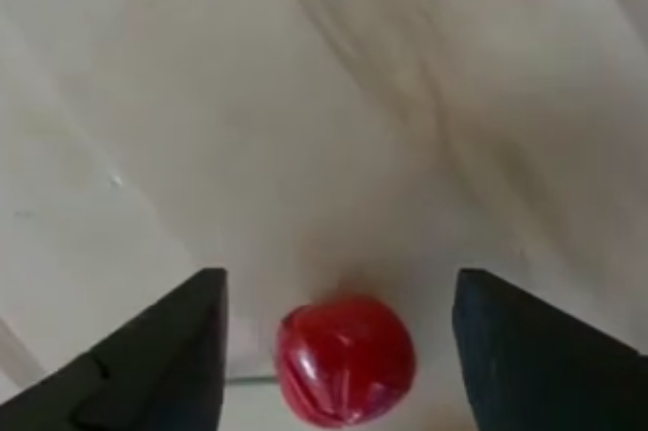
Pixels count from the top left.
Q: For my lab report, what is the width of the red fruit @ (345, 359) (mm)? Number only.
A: 25
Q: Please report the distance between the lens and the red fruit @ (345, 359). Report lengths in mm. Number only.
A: 119
